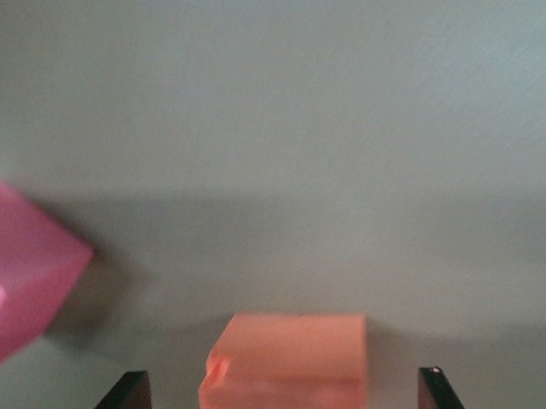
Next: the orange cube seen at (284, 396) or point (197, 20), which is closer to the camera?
The orange cube seen at (284, 396), by the look of it.
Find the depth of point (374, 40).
Somewhere near 0.198 metres.
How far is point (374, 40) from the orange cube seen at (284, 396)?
I'd say 0.152 metres.
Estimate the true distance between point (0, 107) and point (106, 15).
Somewhere around 0.072 metres.
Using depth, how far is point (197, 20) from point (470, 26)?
0.122 metres
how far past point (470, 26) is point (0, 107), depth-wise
Roughly 0.049 metres.
